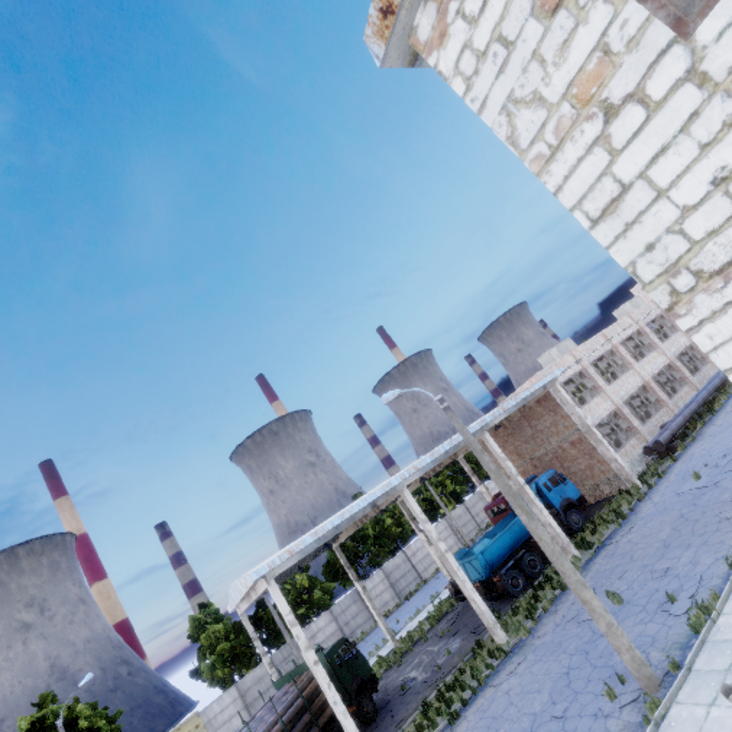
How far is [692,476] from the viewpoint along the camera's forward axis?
21.1 metres

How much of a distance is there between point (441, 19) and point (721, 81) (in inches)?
112

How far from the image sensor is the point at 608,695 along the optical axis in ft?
37.8

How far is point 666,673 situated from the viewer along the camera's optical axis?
1096 centimetres

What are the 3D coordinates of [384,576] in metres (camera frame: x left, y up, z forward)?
(-1.97, -20.44, 44.97)

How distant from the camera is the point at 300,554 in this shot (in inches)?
739

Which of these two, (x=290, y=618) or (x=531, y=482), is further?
(x=531, y=482)

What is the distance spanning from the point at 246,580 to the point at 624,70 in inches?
793

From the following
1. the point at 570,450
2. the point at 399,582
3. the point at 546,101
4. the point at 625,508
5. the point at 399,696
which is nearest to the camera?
the point at 546,101

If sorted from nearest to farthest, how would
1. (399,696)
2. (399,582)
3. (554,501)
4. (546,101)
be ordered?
(546,101) < (399,696) < (554,501) < (399,582)

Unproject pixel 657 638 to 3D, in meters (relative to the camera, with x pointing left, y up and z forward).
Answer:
(-8.27, -7.69, 12.53)

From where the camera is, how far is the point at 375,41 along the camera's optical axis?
17.0 ft

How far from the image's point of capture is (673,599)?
532 inches

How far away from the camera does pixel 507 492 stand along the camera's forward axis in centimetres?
1241

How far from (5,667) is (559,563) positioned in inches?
4307

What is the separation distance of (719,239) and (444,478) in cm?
5381

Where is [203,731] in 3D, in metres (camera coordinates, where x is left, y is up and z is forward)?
(12.02, -27.45, 35.80)

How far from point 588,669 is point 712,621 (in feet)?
13.1

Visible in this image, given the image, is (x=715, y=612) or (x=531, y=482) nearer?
(x=715, y=612)

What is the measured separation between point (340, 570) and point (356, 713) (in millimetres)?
26170

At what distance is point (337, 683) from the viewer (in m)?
21.2

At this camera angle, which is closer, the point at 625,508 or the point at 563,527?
the point at 625,508

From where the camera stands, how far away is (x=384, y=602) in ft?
144
